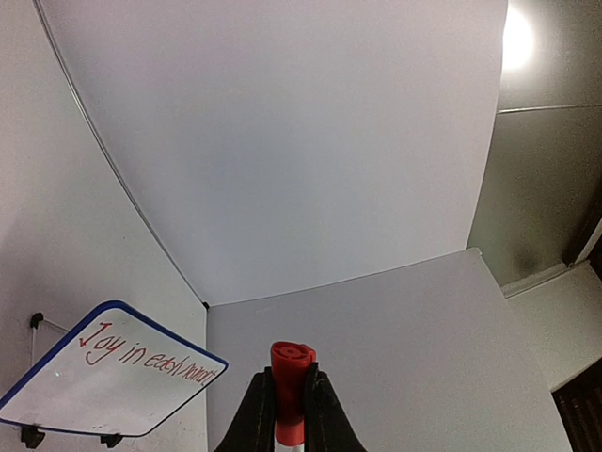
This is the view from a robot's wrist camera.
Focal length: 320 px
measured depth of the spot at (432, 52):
56.1 cm
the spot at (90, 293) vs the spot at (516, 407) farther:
The spot at (516, 407)
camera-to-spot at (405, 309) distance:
93.1 cm
